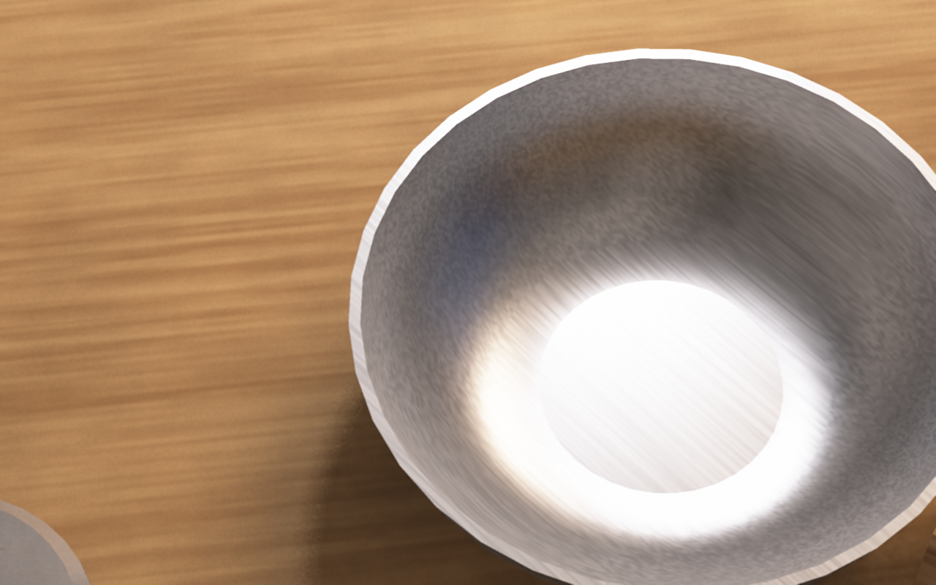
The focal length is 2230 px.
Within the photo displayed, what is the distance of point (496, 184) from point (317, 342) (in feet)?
0.22

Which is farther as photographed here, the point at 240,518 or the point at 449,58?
the point at 449,58

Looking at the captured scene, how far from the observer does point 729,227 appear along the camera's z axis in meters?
0.64

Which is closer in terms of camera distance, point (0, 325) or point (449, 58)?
point (0, 325)

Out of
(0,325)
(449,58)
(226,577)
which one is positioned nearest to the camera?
(226,577)

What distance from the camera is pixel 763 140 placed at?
2.092 feet

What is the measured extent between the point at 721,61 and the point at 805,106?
27 mm

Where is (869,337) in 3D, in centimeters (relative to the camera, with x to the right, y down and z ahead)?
(11.2, 1.3, 62.0)

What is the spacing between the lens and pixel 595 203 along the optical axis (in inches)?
25.39

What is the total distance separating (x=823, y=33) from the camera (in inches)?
27.26

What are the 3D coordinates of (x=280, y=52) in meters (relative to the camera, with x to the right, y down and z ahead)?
(-0.058, -0.074, 0.691)

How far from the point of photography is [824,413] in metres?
0.62

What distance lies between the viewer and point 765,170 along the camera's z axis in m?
0.64

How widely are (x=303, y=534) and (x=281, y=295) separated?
77mm

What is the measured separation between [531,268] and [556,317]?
17 millimetres

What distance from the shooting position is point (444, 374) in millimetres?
613

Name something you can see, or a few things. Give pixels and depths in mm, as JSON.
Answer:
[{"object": "bowl", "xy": [657, 323], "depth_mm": 633}]

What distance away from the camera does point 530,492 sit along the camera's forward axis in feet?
1.97
